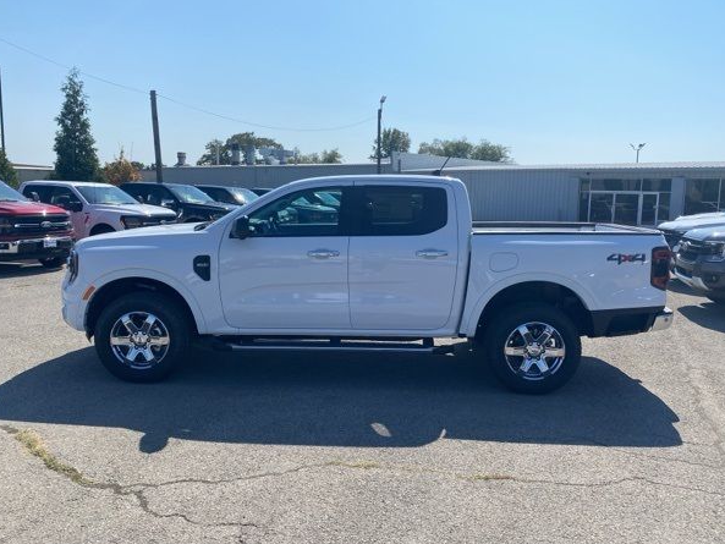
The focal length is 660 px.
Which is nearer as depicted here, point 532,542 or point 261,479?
point 532,542

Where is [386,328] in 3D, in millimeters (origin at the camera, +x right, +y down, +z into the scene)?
(221, 510, 5988)

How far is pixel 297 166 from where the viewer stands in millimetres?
45290

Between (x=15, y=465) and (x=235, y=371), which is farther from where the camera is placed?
(x=235, y=371)

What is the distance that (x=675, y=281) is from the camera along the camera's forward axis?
44.0ft

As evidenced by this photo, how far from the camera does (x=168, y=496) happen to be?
3913 millimetres

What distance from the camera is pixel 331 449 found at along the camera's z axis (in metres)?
4.67

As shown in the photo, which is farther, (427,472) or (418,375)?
(418,375)

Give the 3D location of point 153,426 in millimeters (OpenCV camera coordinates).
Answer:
(-1596, 1176, 5033)

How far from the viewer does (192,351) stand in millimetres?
7265

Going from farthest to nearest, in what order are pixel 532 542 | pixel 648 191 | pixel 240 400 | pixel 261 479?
pixel 648 191 > pixel 240 400 > pixel 261 479 > pixel 532 542

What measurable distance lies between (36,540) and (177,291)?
9.43 feet

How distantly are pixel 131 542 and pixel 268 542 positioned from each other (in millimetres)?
706

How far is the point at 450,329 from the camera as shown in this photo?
595cm

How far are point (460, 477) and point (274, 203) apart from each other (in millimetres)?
3001

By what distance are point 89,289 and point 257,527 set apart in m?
3.38

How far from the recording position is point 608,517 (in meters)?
3.76

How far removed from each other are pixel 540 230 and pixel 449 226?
103 centimetres

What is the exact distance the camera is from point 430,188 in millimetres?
6023

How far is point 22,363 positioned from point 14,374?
1.29ft

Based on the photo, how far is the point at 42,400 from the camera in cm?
559

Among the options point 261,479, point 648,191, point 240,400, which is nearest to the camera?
point 261,479

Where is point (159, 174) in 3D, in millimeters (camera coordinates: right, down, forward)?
(-9630, -4641, 31231)
